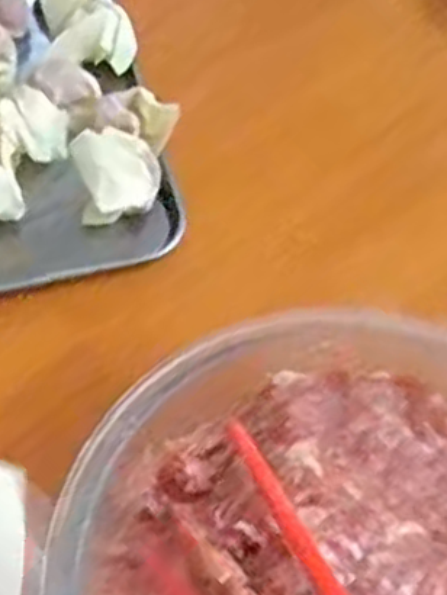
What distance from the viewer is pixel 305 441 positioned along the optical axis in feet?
0.908

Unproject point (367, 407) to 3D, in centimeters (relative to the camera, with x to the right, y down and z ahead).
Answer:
(4.4, 3.4, 29.0)

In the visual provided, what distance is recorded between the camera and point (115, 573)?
274 mm

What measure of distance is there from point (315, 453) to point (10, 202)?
147 mm

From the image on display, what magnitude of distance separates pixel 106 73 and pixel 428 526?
0.725 ft

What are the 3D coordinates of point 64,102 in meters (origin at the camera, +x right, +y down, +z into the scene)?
(-0.064, -0.079, 0.371)

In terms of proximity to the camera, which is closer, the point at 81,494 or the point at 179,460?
the point at 81,494

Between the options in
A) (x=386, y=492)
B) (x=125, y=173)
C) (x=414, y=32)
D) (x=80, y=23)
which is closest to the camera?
(x=386, y=492)

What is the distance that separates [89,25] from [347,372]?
0.608 feet

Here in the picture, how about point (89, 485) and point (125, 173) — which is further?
point (125, 173)

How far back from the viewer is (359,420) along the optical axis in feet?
0.942

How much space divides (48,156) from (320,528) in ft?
0.599

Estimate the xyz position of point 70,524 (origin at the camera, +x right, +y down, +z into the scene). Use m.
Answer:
(-0.041, 0.061, 0.245)

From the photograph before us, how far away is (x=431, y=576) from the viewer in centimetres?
26.3

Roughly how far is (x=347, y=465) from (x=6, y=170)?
6.58 inches

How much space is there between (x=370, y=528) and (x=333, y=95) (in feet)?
0.702

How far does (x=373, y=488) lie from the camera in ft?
0.901

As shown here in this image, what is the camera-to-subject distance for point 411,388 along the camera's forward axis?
11.66 inches

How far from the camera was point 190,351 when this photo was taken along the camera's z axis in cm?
26.9

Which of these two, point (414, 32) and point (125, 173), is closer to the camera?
point (125, 173)

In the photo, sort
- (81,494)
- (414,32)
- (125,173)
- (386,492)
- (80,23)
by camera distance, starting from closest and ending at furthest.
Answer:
(81,494)
(386,492)
(125,173)
(80,23)
(414,32)

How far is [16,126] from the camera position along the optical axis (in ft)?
1.149

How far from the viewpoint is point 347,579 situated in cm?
25.4
